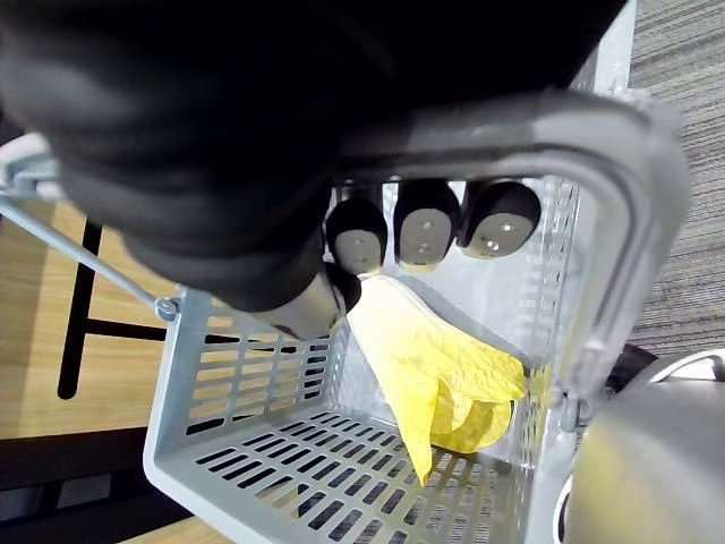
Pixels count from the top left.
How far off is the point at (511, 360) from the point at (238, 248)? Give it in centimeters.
approx. 30.1 cm
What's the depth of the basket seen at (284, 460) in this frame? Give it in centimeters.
approx. 28.1 cm
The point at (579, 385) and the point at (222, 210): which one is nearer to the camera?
the point at (222, 210)
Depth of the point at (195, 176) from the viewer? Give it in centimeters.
approx. 4.8 cm
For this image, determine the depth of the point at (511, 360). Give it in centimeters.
approx. 30.4 cm
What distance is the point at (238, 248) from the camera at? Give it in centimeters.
approx. 6.0 cm
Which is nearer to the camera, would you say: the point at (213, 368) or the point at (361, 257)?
the point at (361, 257)
